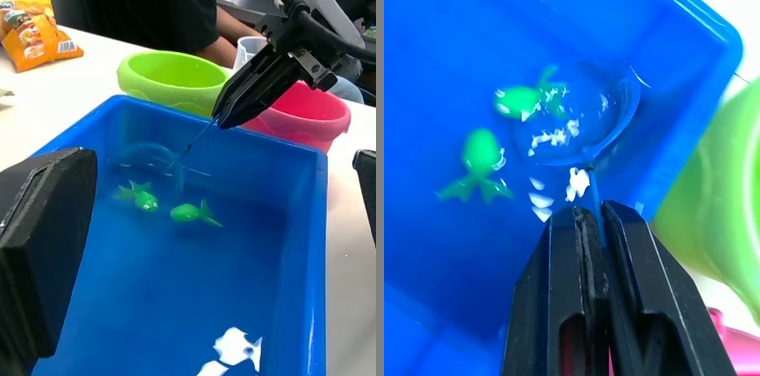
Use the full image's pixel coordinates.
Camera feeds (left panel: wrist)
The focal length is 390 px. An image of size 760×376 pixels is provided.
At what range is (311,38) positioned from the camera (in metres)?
0.243

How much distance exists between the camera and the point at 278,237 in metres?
0.320

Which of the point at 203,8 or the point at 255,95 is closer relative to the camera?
the point at 255,95

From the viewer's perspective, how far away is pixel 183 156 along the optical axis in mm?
343

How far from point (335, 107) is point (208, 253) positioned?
209mm

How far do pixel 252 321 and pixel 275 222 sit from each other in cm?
10.7

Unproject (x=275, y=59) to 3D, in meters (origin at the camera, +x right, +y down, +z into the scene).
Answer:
(0.061, -0.090, 0.268)

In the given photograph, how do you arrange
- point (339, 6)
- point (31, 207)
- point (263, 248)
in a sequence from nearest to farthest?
point (31, 207)
point (339, 6)
point (263, 248)

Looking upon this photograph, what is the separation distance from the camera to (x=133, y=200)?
0.338 meters

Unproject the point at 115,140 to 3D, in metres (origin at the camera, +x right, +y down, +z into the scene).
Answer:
(-0.065, -0.043, 0.353)

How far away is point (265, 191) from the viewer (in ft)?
1.098

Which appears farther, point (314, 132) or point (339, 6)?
point (314, 132)

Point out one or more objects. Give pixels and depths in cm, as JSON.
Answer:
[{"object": "green bucket", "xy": [171, 75], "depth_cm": 44.8}]

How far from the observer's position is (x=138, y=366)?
21.7cm

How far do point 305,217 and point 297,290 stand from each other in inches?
2.35

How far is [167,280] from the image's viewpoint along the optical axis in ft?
0.879

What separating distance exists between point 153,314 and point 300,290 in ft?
0.307

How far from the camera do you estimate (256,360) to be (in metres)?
0.227
